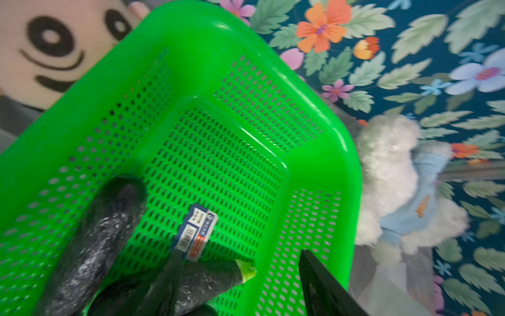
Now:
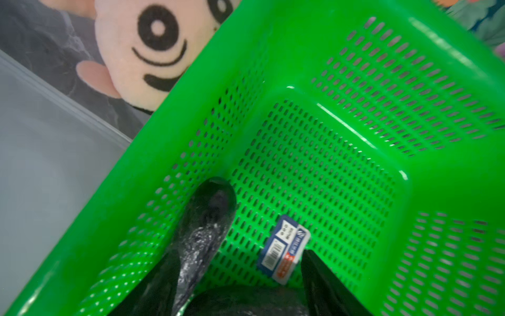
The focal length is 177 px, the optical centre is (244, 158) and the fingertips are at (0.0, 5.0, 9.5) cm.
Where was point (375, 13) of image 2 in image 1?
[245, 53]
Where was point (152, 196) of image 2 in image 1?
[47, 185]
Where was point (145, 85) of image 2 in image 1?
[37, 85]
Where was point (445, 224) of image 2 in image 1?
[305, 196]
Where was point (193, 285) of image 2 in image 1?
[100, 274]
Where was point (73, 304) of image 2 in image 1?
out of view
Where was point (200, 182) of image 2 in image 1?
[108, 179]
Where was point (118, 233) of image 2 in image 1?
[5, 221]
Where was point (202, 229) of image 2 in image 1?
[108, 219]
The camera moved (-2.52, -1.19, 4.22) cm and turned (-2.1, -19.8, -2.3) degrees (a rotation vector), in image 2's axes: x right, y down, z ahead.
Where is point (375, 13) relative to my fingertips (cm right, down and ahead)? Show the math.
Same point in image 1: (245, 53)
Lens distortion: small
Without the rotation = (245, 53) rotated by (2.1, 19.8, 2.3) degrees = (315, 38)
Disparity in x = 315 - 375 = -60 px
Pixels from centre = 315 - 244 = 71 px
Depth = (focal length * move right - pixels from centre * move ahead) / disparity = (177 * (-2.52) - 71 * 4.22) / (-60) = (-446.04 - 299.62) / (-60) = -745.66 / (-60) = 12.4 cm
Right of the camera: about 9.3 cm
Down from the camera: about -9.6 cm
Offset = (right, down, depth) - fingertips = (9.3, -9.6, 12.4) - (0.0, 5.0, 9.5) = (9.3, -14.6, 2.9) cm
Between the fingers? no
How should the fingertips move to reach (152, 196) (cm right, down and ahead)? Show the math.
Same point in image 1: (47, 185)
Lens distortion: small
Without the rotation = (47, 185) rotated by (2.1, 19.8, 2.3) degrees = (149, 168)
Disparity in y = 168 - 196 = -28 px
Pixels from centre = 168 - 158 = 10 px
Depth = (focal length * move down - pixels from centre * move ahead) / disparity = (177 * (-1.19) - 10 * 4.22) / (-28) = (-210.63 - 42.2) / (-28) = -252.83 / (-28) = 9.0 cm
Right of the camera: about -4.6 cm
Down from the camera: about 1.8 cm
Offset = (right, down, depth) - fingertips = (-4.6, 1.8, 9.0) - (0.0, 5.0, 9.5) = (-4.6, -3.2, -0.5) cm
Between the fingers? no
